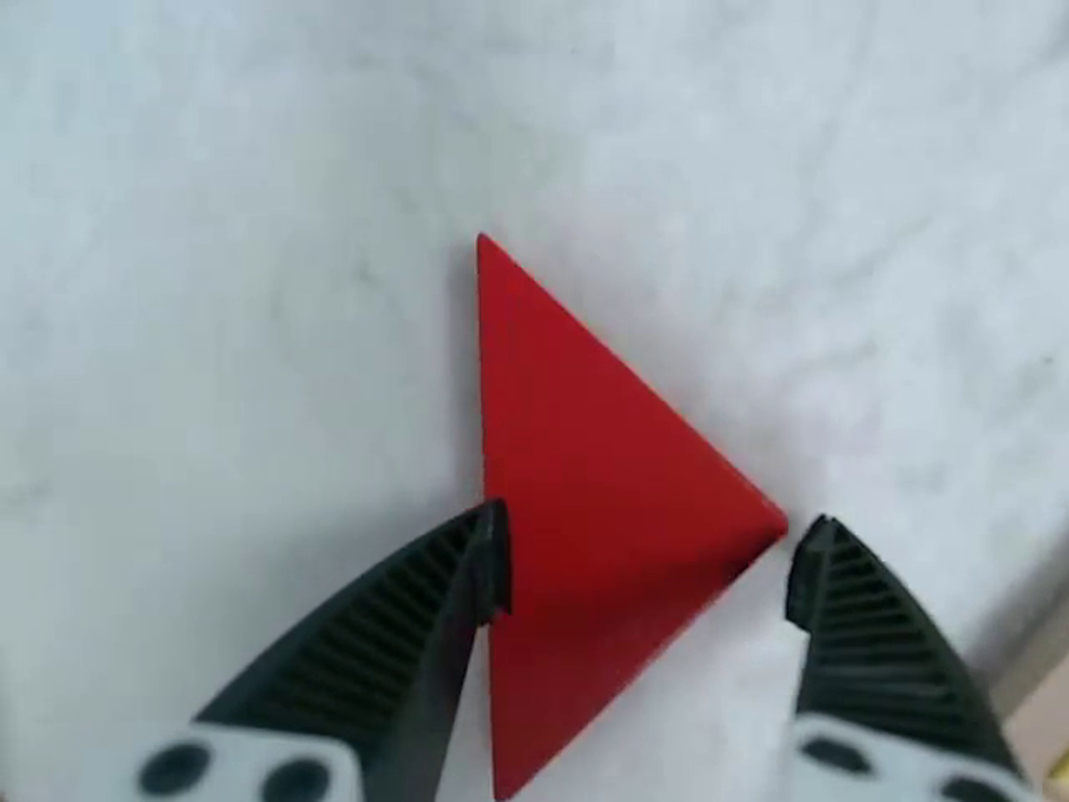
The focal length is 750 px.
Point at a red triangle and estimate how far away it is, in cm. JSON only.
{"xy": [632, 522], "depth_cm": 11.9}
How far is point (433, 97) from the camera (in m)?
0.132
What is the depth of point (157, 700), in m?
0.147
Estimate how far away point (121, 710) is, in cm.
14.9
